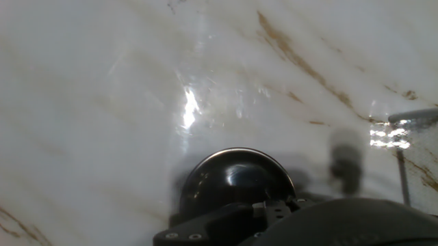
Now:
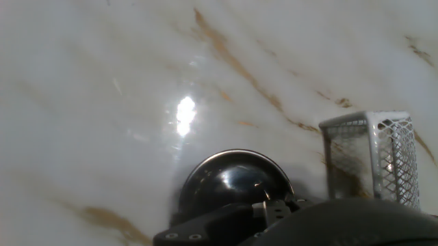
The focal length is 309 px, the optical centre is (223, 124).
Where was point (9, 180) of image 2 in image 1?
[95, 193]
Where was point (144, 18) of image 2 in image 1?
[210, 24]
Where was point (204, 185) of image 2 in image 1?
moved
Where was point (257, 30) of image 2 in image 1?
[321, 28]
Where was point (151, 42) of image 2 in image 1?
[218, 48]
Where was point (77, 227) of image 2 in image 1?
hidden
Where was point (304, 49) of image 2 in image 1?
[368, 44]
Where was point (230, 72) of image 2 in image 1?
[298, 72]
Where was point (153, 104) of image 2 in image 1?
[225, 109]
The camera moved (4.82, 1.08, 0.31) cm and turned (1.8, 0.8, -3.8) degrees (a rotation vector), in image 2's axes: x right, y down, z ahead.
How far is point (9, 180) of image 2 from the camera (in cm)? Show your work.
Match in image 1: (95, 193)
Lens distortion: small
Corrected for the turn = (95, 193) rotated by (-1.8, -0.8, 3.8) degrees = (84, 195)
Shift in x = 84 - 9 = 75 px
Pixels from centre = 84 - 223 = -139 px
Depth = (focal length * move right - pixels from centre * move ahead) / shift = (309 * 4.82 - (-139) * 0.31) / 75 = (1489.38 - (-43.09)) / 75 = 1532.47 / 75 = 20.4 cm
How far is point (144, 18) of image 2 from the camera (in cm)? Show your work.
Match in image 1: (210, 24)
Lens distortion: small
Corrected for the turn = (210, 24) rotated by (-1.8, -0.8, 3.8) degrees = (212, 34)
Shift in x = 212 - 144 = 68 px
Pixels from centre = 212 - 223 = -11 px
Depth = (focal length * move right - pixels from centre * move ahead) / shift = (309 * 4.82 - (-11) * 0.31) / 68 = (1489.38 - (-3.41)) / 68 = 1492.79 / 68 = 22.0 cm
